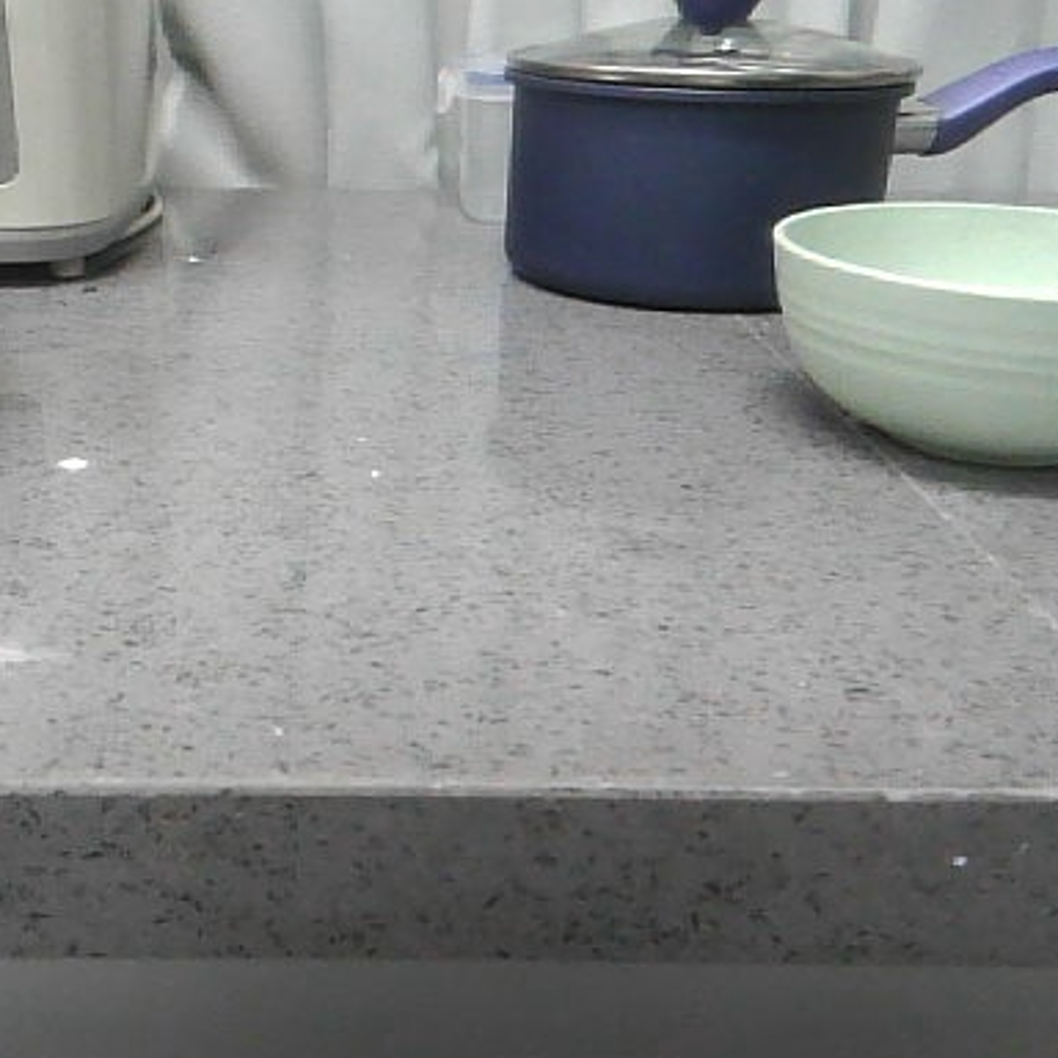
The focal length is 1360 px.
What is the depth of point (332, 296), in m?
0.855
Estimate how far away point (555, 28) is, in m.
0.800
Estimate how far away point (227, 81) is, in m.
0.847
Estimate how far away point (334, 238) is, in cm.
84.4
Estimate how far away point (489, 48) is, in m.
0.802
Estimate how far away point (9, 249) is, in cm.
57.1
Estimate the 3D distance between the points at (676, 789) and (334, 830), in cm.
6.2
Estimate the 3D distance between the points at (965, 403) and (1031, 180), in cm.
59.6
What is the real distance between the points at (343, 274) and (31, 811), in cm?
64.6
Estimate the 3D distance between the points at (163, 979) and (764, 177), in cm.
39.2
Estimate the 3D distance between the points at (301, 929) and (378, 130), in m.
0.648
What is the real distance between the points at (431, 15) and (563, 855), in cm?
70.7
